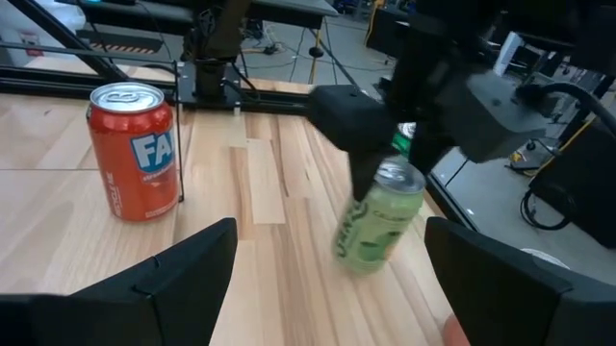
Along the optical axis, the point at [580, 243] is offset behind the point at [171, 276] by 1763 mm.
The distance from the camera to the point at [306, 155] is 546 mm.
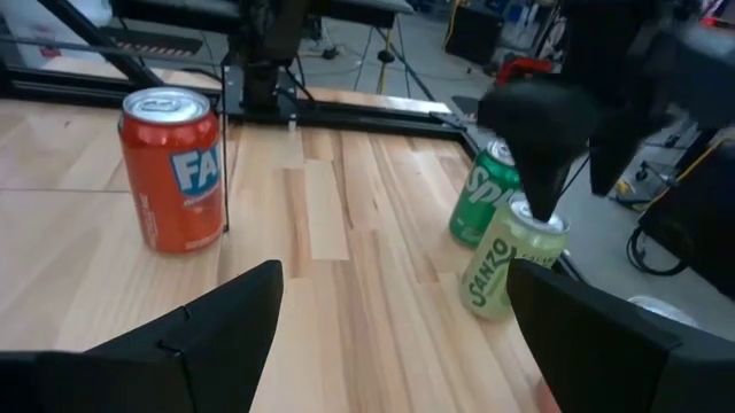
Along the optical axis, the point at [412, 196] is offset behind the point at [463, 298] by 145 mm.
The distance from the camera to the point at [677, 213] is 1913 mm.
